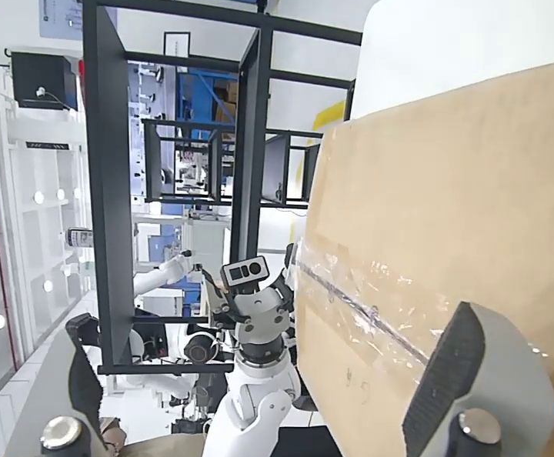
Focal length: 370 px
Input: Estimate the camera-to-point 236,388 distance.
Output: 20.1in
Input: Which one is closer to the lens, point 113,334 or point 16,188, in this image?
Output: point 113,334
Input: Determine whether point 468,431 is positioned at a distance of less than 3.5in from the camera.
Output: yes
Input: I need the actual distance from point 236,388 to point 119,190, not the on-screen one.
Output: 23.9in
